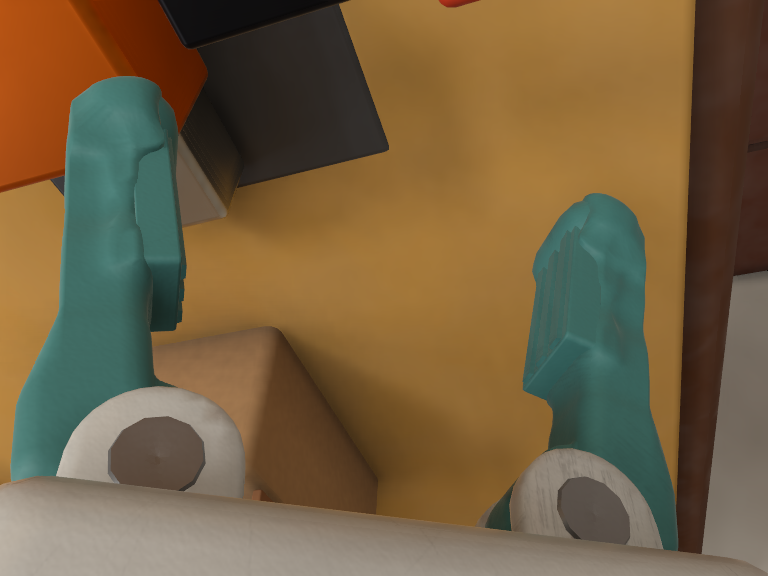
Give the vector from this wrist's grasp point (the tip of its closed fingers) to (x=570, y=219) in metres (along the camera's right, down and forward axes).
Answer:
(0.038, 0.007, -0.003)

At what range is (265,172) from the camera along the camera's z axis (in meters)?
0.23

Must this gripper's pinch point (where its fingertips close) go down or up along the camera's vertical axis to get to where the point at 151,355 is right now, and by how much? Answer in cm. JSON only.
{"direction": "down", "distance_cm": 2.8}

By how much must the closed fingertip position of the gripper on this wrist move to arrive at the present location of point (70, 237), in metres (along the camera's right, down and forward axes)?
(-0.039, 0.014, -0.039)

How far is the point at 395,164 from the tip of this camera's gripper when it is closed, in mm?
106

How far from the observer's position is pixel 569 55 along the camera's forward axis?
0.19 metres

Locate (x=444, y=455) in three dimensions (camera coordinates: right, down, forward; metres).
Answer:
(0.036, 0.100, 0.370)

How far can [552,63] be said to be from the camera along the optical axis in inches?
7.68

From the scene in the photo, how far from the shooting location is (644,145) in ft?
0.70

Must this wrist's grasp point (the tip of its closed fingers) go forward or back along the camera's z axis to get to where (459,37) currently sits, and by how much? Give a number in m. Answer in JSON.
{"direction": "forward", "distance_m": 0.069}

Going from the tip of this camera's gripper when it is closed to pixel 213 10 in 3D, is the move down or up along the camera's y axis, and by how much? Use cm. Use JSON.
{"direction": "up", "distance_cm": 3.2}

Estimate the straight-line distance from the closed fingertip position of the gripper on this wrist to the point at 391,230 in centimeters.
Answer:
12.5

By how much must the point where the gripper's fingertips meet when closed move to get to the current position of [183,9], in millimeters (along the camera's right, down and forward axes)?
(-36, -32, -4)

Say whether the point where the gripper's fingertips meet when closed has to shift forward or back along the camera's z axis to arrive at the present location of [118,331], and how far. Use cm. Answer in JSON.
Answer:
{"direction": "back", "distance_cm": 4.7}

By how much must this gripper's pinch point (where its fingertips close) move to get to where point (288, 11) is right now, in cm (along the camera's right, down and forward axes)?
(-1.6, -3.2, -0.5)

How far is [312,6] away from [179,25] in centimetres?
2.6

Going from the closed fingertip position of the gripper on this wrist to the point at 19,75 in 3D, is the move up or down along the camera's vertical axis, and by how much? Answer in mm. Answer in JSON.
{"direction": "up", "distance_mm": 24}

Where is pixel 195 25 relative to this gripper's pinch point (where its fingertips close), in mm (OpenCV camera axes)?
(-34, -30, -2)
